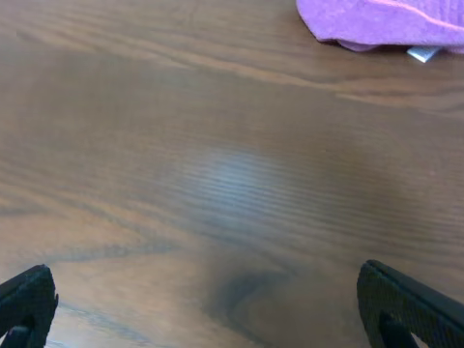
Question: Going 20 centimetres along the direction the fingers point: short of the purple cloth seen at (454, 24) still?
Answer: yep

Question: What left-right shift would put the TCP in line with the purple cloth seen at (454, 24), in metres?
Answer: 0.243 right

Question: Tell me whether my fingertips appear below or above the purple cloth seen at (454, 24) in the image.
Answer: below

